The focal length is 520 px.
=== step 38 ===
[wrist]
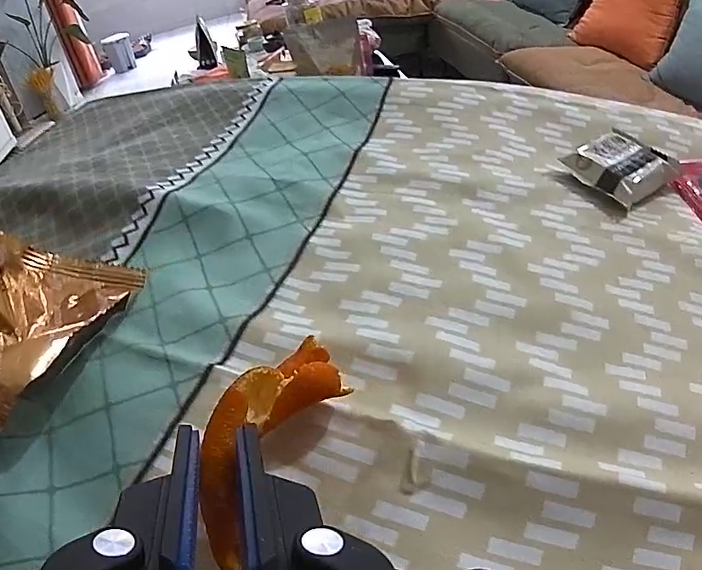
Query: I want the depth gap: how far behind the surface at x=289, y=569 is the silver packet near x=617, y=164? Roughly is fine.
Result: about 166 millimetres
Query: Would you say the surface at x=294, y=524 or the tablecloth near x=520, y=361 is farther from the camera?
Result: the tablecloth near x=520, y=361
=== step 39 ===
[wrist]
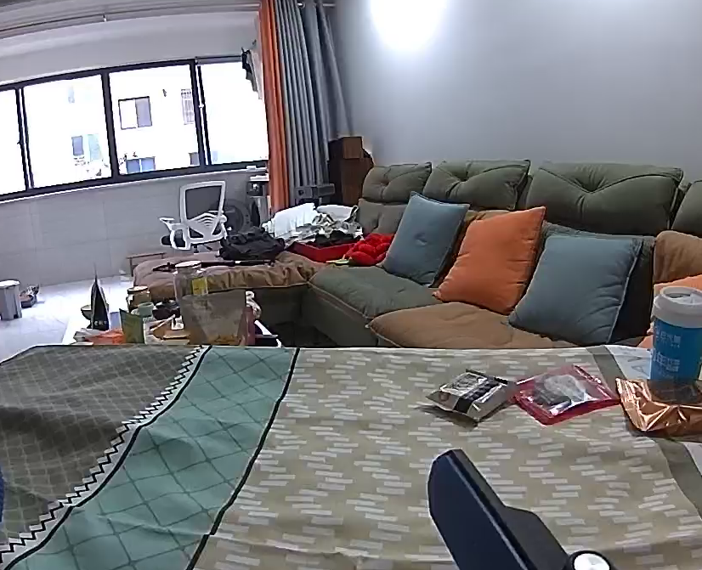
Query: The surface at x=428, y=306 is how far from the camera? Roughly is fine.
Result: about 1862 millimetres
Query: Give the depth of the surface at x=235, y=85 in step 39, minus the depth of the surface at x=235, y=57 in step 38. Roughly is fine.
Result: 3779 millimetres
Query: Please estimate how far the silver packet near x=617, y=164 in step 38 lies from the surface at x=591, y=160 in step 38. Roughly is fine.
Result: about 15 millimetres
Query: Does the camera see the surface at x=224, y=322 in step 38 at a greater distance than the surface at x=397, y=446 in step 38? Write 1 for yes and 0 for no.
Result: 1
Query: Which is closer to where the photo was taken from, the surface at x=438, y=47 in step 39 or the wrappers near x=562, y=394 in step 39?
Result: the wrappers near x=562, y=394 in step 39
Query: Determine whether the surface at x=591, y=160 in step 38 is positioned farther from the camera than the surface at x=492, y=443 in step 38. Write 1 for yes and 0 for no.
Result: 1
